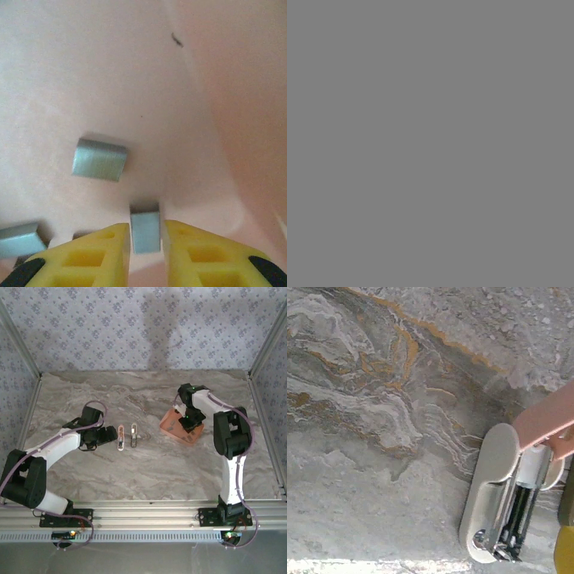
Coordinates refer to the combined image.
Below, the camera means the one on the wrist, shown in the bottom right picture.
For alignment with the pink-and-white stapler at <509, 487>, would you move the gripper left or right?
Right.
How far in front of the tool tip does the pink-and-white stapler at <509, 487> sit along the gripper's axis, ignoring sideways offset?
Approximately 0.047 meters.
